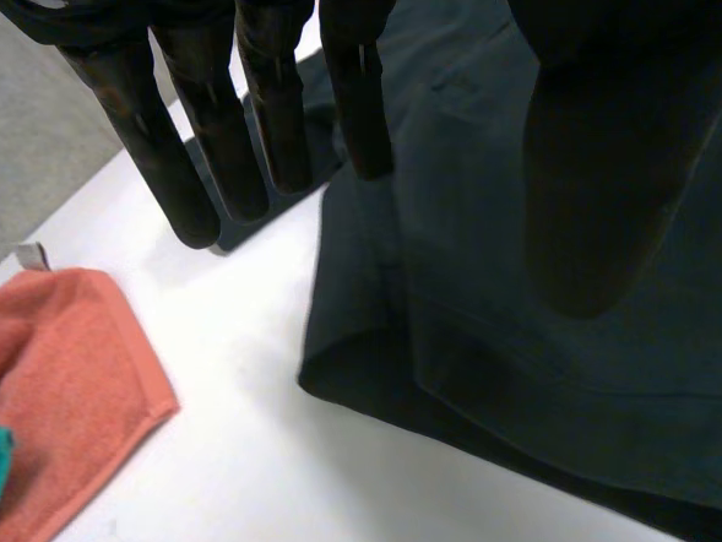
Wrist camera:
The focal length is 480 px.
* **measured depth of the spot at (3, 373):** 37.7 cm
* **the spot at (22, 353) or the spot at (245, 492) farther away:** the spot at (22, 353)
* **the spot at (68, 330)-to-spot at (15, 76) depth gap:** 23.3 cm
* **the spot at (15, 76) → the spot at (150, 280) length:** 44.4 cm
